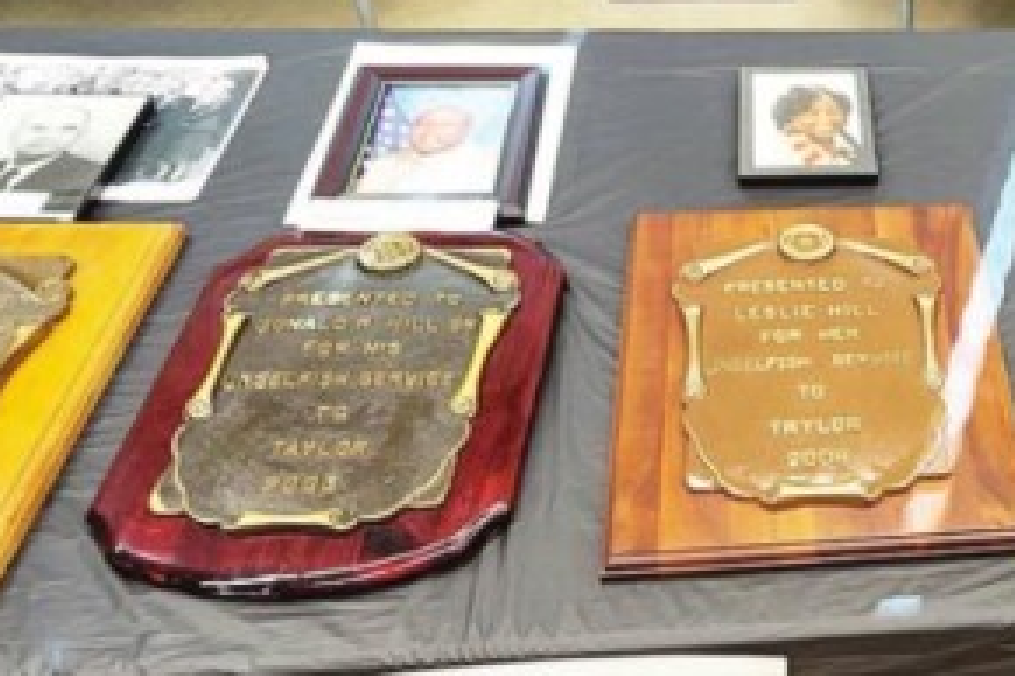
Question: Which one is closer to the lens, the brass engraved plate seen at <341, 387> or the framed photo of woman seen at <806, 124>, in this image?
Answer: brass engraved plate

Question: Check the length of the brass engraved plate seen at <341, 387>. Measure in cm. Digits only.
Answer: 32

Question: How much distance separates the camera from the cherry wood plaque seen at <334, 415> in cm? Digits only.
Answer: 123

